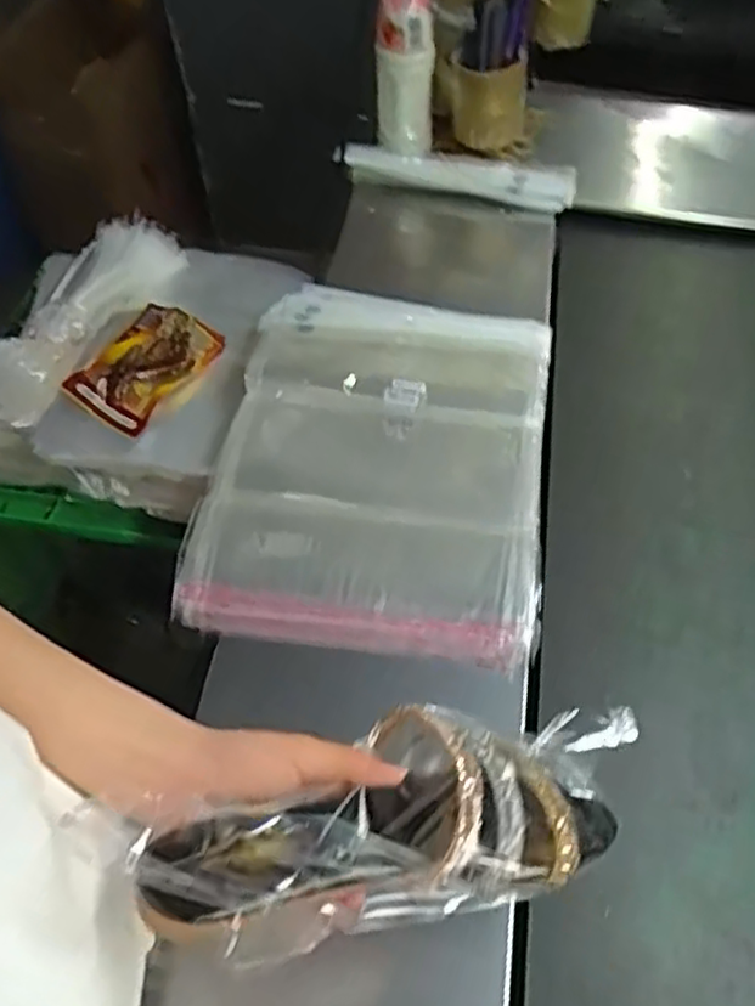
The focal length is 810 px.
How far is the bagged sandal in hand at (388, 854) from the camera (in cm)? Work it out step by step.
Opposite edges: (107, 858), (637, 728)
True size ≈ 26.6 cm
Size in pixels = √((637 − 107)² + (858 − 728)²) = 546 px
Depth = focal length × true size / size in pixels = 810 × 26.6 / 546 = 39.5 cm
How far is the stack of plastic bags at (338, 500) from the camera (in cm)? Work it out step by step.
Opposite edges: (178, 552), (539, 598)
True size ≈ 32.0 cm
Size in pixels = √((539 − 178)² + (598 − 552)²) = 364 px
Depth = focal length × true size / size in pixels = 810 × 32.0 / 364 = 71.2 cm
